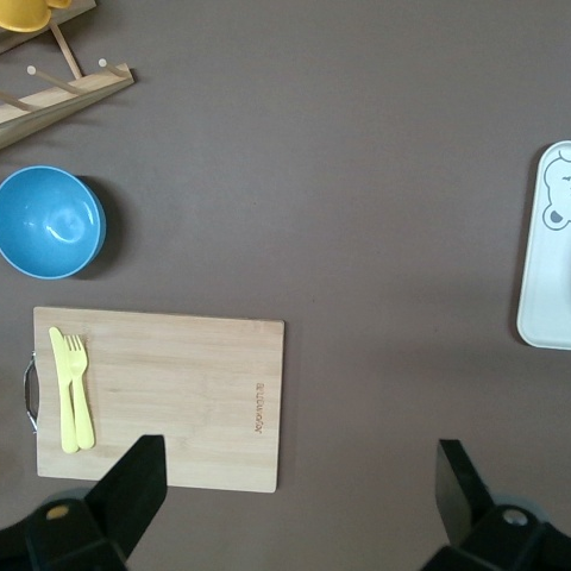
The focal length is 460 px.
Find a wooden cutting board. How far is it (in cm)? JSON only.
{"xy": [196, 381], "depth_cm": 61.0}
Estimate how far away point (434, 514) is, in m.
0.641
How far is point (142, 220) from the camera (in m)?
0.597
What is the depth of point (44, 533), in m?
0.097
